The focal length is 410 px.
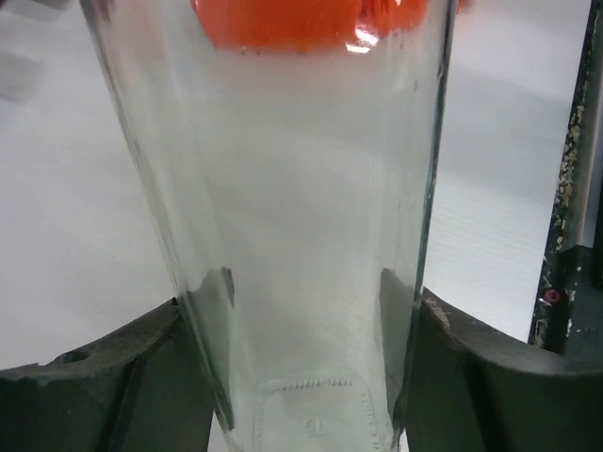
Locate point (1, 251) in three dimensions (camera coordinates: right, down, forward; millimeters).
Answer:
(-186, 16, 256)

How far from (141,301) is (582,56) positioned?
37.1 centimetres

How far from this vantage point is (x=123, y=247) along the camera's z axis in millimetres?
257

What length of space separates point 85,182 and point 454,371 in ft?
0.878

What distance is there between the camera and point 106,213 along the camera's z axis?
265 millimetres

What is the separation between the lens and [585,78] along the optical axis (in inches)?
12.03

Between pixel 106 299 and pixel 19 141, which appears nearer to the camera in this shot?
pixel 106 299

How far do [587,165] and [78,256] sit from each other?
34.7 cm

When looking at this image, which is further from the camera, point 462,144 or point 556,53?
point 556,53

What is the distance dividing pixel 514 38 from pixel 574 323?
223 millimetres

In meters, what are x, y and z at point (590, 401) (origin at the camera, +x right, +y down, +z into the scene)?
(0.031, 0.019, 0.042)

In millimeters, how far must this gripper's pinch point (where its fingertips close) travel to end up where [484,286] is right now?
152

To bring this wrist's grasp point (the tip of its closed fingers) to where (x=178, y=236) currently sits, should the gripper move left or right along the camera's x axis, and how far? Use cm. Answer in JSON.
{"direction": "left", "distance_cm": 7.8}

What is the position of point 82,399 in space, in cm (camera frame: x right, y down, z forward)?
(-2.7, 2.2, 5.1)

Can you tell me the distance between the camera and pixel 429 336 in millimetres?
89

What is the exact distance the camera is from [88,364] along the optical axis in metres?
0.068

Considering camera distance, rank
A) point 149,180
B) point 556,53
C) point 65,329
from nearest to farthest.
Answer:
point 65,329 → point 149,180 → point 556,53

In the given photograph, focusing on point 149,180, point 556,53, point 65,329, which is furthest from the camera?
point 556,53

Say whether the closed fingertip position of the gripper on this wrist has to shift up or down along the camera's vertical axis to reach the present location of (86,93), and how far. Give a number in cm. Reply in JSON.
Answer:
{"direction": "up", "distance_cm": 11.4}

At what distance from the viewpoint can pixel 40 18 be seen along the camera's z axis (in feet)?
1.044

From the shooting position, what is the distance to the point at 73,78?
0.983ft

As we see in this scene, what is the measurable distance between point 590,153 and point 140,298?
0.320 m

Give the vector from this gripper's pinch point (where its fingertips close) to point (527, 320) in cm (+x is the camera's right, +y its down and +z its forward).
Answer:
(13.5, 3.9, 9.4)

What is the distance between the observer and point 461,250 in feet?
0.847

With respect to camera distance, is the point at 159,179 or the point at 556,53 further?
the point at 556,53

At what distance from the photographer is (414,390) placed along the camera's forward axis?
103 mm

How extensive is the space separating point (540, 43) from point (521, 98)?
0.191 feet
